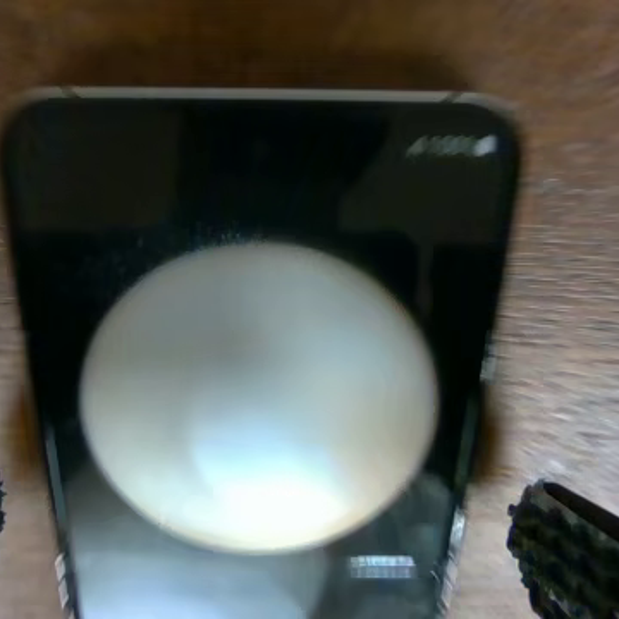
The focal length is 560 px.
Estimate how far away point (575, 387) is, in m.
0.10
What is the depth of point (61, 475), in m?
0.10
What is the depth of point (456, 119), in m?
0.08
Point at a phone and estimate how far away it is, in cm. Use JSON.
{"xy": [155, 172], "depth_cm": 8.0}
